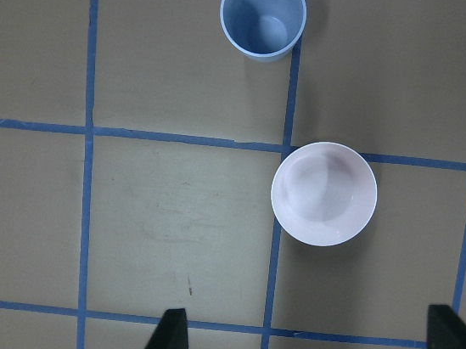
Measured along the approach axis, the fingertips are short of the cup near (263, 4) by 30.4cm.
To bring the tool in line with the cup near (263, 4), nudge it left.
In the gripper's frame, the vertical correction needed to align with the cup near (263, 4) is 21.6cm up.
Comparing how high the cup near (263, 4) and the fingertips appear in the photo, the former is higher.
